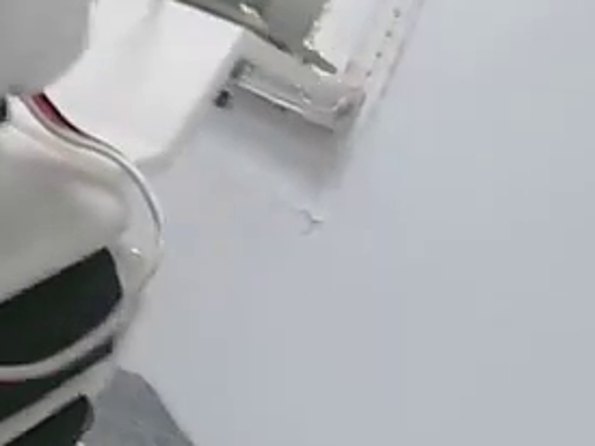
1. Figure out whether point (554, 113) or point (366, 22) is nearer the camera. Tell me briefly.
Closer: point (554, 113)
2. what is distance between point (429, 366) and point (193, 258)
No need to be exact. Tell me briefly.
My estimate is 8 inches.
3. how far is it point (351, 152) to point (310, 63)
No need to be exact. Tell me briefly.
Roughly 3 inches in a straight line.
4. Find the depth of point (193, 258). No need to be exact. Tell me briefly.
25 inches from the camera.
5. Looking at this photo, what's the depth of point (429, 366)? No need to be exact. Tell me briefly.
About 20 inches.
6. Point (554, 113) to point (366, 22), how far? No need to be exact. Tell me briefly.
About 6 inches apart.
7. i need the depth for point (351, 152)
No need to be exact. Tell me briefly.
It's about 23 inches away.
